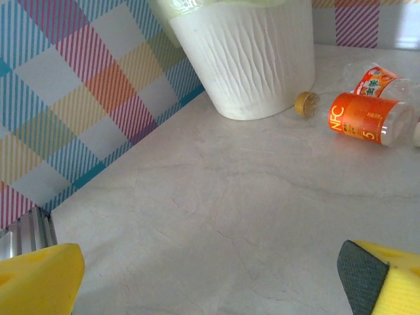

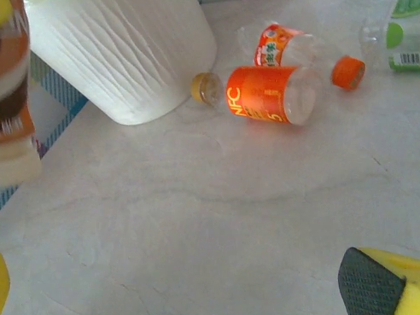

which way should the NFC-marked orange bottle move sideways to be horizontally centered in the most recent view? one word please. left
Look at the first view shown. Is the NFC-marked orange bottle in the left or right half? right
